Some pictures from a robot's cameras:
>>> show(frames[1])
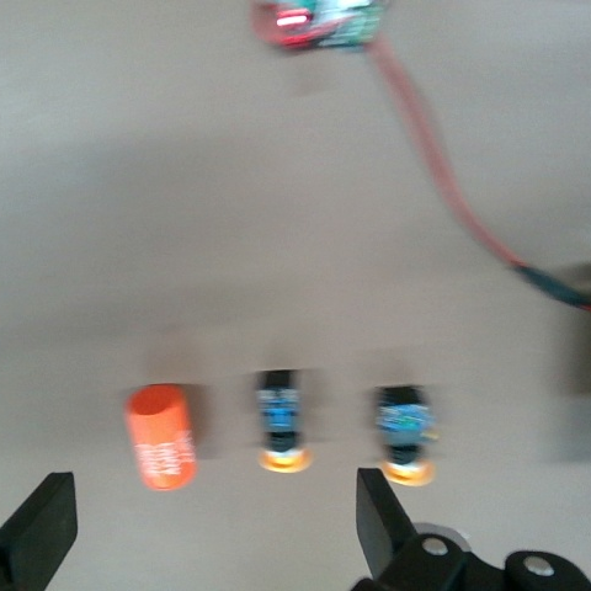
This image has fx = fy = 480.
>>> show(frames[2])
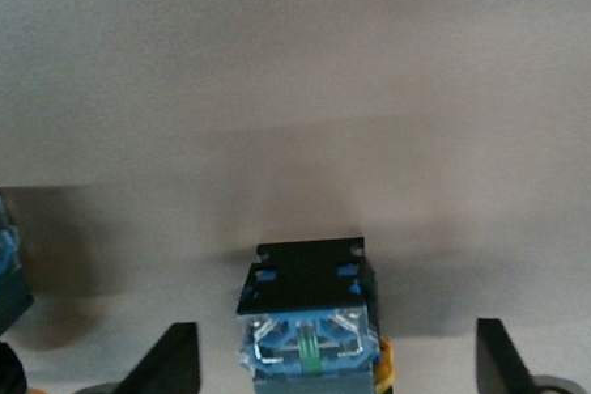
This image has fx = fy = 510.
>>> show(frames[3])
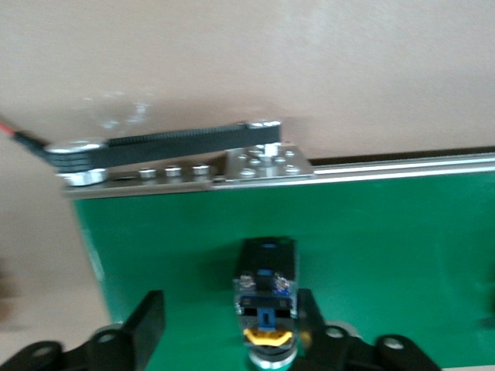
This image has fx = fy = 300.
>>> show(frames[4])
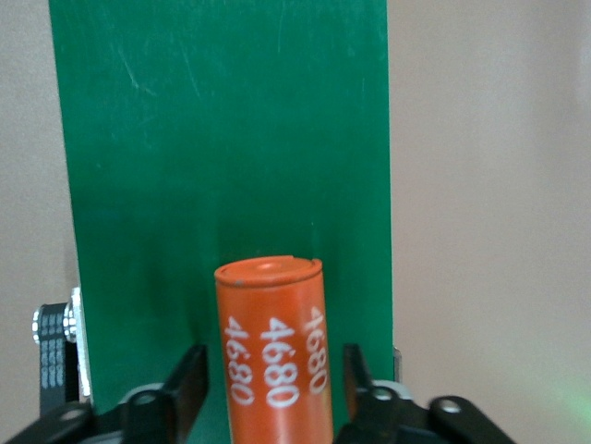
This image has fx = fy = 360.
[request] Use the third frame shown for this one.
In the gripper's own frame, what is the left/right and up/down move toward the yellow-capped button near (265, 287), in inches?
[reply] Right: 0.7 in, then up: 0.5 in.
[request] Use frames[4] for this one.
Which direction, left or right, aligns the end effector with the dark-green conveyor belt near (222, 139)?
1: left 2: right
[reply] 1
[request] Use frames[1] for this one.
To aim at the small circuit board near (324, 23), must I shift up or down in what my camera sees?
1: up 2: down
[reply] 1
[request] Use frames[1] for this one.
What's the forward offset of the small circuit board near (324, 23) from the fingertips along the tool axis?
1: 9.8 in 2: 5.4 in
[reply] 2
